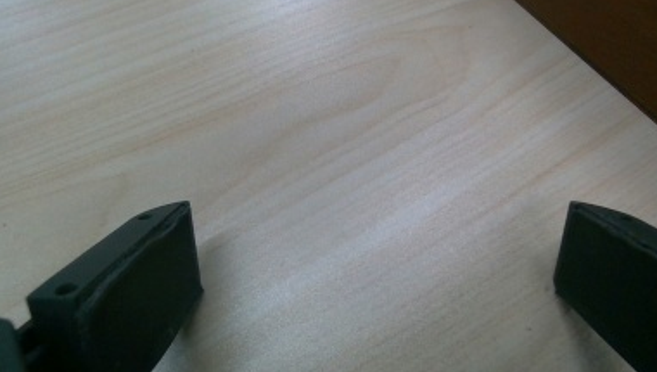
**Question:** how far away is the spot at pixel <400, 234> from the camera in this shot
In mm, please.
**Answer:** 107

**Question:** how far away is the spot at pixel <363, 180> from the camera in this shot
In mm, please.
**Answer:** 115

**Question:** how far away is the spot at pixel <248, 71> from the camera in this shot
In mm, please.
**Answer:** 136

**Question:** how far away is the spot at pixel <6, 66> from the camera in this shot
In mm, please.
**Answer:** 139

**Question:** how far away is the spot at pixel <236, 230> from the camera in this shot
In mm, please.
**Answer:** 108

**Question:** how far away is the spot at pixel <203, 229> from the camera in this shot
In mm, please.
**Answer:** 109

